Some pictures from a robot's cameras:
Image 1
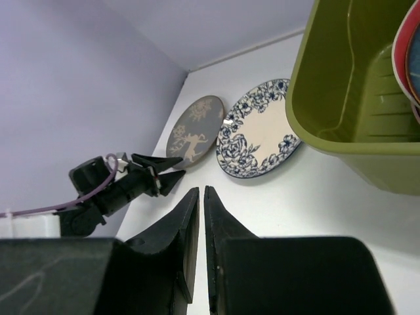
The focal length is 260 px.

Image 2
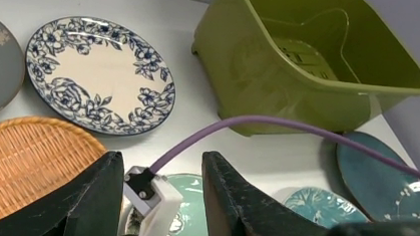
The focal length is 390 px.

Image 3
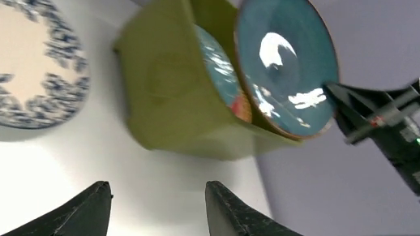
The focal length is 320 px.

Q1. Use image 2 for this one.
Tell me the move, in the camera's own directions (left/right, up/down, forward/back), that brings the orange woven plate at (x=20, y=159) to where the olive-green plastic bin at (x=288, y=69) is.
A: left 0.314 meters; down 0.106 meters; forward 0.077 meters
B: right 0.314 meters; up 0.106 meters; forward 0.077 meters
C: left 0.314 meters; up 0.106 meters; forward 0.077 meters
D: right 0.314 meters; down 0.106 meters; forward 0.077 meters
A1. B

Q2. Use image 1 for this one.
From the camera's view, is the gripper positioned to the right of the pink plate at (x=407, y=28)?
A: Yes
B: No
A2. B

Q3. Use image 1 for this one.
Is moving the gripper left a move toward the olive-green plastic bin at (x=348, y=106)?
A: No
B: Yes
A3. A

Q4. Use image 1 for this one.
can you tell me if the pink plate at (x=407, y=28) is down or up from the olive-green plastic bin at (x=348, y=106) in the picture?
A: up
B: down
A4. A

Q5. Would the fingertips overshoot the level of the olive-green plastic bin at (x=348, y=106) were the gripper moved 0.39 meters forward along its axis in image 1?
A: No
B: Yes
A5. B

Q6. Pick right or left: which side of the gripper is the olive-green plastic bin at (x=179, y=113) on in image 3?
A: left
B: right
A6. B

